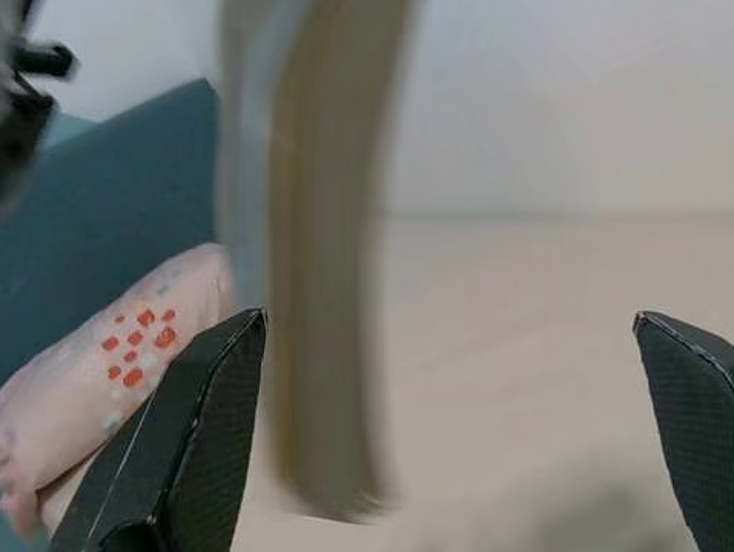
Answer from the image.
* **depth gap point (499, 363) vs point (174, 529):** 762 millimeters
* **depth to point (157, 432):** 78 millimeters
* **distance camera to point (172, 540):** 71 millimeters
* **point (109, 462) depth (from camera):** 75 millimeters
